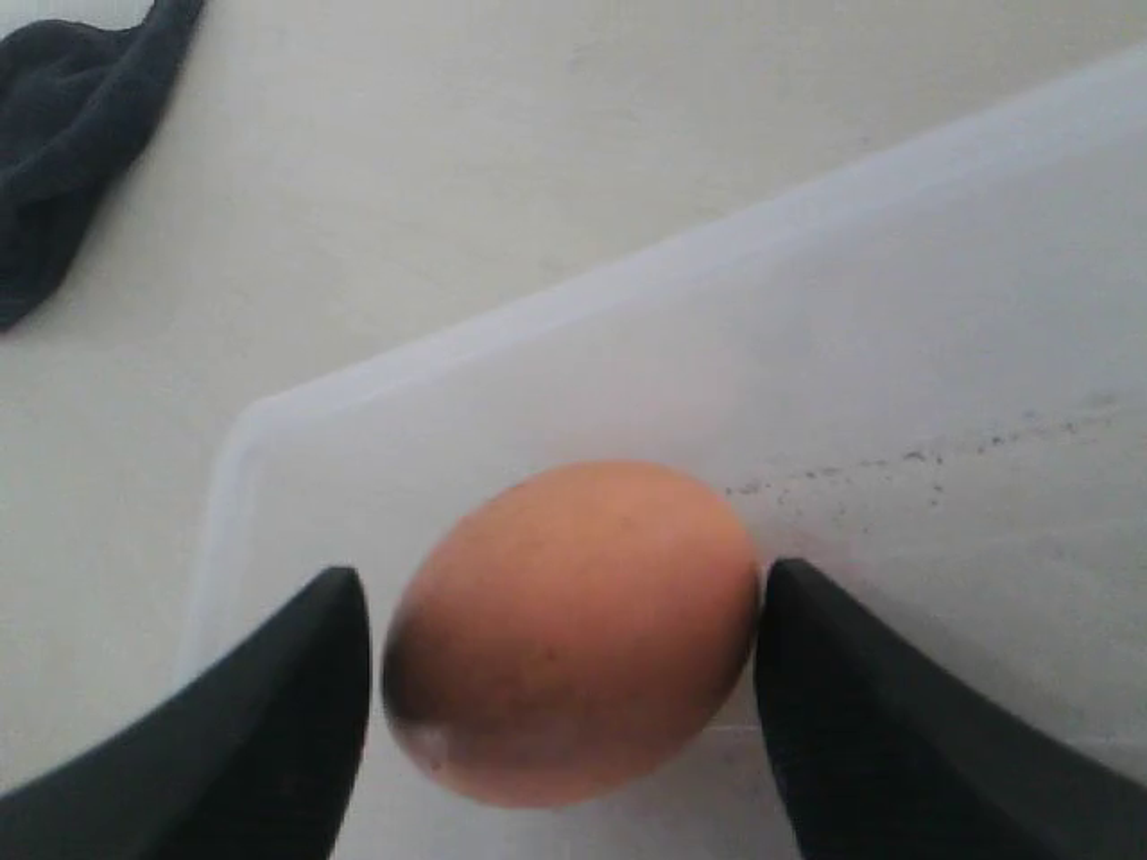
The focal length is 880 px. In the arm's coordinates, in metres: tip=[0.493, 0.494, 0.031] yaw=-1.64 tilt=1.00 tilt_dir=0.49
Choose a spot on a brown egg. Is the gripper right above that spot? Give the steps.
Brown egg: at (570, 631)
Where the gripper would land: (566, 626)
Offset right in the image: about 0.012 m
Offset up in the image: about -0.003 m
Image right, in the arm's axes = (cos(yaw), sin(yaw)) = (cos(-1.64), sin(-1.64)) = (-0.069, -0.998)
Image up, in the arm's axes = (-sin(yaw), cos(yaw)) = (0.998, -0.069)
Move = offset right * image right + offset up * image up = 0.012 * (-0.069, -0.998) + (-0.003) * (0.998, -0.069) = (-0.004, -0.012) m
New position = tip + move = (0.493, 0.494) + (-0.004, -0.012) = (0.489, 0.482) m
Distance to move = sqrt((-0.004)^2 + (-0.012)^2) = 0.013 m
Lined up (within 0.02 m)? 0.013 < 0.02, so yes
